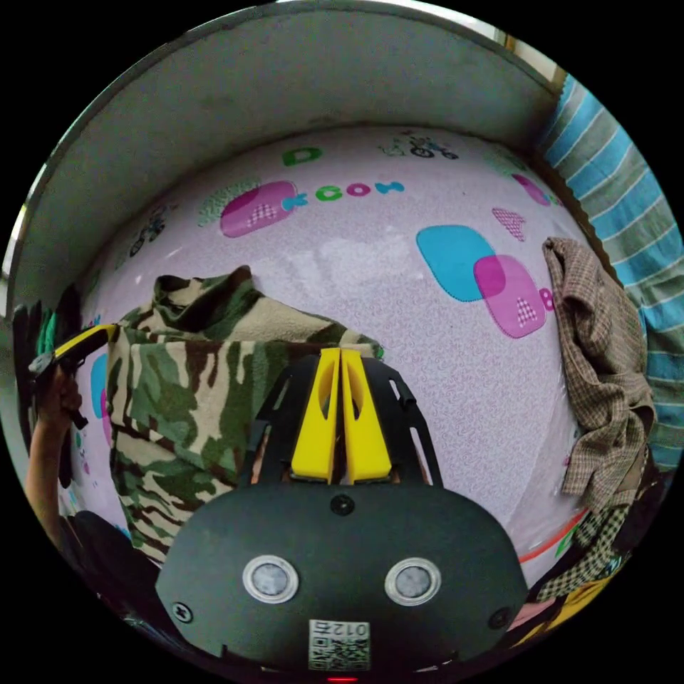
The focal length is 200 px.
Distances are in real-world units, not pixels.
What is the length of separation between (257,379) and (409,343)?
15.5 centimetres

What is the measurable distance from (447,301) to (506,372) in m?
0.113

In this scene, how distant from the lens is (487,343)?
197 mm

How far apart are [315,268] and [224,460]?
0.228 metres

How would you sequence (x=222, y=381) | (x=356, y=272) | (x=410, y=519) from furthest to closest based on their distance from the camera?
1. (x=356, y=272)
2. (x=222, y=381)
3. (x=410, y=519)

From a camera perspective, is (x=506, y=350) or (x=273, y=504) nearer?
(x=273, y=504)

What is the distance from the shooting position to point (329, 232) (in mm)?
233

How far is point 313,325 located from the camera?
0.191 metres

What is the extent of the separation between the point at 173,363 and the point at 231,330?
0.090m

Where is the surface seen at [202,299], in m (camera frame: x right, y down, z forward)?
(-0.152, -0.050, 0.181)

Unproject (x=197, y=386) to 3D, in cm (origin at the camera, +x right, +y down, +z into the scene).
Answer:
(-15.8, 4.3, 17.9)

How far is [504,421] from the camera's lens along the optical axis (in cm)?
17.8

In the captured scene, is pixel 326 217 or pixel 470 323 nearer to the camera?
pixel 470 323

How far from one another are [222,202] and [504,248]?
1.577 feet

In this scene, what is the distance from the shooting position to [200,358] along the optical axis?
0.183 metres

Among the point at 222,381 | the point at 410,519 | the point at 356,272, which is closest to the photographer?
the point at 410,519

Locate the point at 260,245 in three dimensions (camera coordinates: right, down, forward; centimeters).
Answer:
(-11.1, -13.5, 23.3)

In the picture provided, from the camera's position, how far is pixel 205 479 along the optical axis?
0.552 ft

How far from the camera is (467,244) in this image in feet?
0.748

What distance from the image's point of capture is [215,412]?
17.3 centimetres

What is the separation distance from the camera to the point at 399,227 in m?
0.233

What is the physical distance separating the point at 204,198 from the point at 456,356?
50.9 centimetres

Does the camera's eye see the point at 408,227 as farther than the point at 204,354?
Yes
